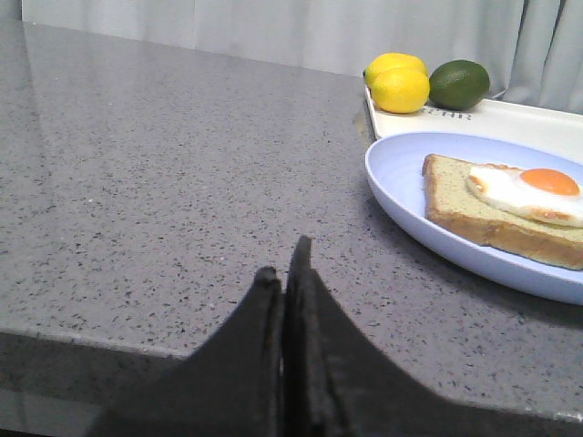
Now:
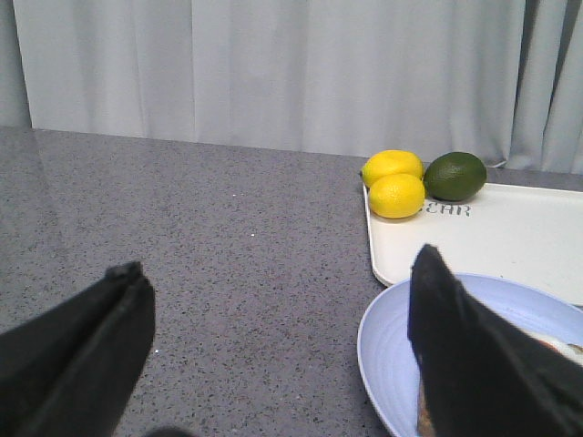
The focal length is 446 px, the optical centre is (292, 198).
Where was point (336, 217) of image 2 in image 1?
[337, 108]
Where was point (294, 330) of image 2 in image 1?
[296, 167]
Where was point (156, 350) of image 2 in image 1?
[151, 163]
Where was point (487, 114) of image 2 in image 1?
[491, 39]
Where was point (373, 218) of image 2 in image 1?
[375, 111]
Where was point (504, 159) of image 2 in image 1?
[503, 88]
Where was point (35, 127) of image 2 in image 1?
[24, 20]
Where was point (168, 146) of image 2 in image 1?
[164, 49]
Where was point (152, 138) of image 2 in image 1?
[147, 41]
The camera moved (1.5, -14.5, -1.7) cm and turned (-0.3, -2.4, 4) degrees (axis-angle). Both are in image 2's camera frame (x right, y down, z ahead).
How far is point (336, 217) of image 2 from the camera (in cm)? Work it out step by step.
Match in image 1: (337, 108)
Lens distortion: small
Corrected for the turn = (337, 108) rotated by (0.3, 2.4, -4) degrees = (349, 102)
Shift in y = 102 - 217 = -115 px
Pixels from centre = 102 - 198 = -96 px
Depth = (focal length * move down - pixels from centre * move ahead) / shift = (446 * (-14.5) - (-96) * (-1.7)) / (-115) = (-6467 - 163.2) / (-115) = -6630.2 / (-115) = 57.7 cm
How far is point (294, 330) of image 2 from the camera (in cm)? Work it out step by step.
Match in image 1: (296, 167)
Lens distortion: small
Corrected for the turn = (296, 167) rotated by (0.3, 2.4, -4) degrees = (312, 164)
Shift in y = 164 - 330 = -166 px
Pixels from centre = 164 - 198 = -34 px
Depth = (focal length * move down - pixels from centre * move ahead) / shift = (446 * (-14.5) - (-34) * (-1.7)) / (-166) = (-6467 - 57.8) / (-166) = -6524.8 / (-166) = 39.3 cm
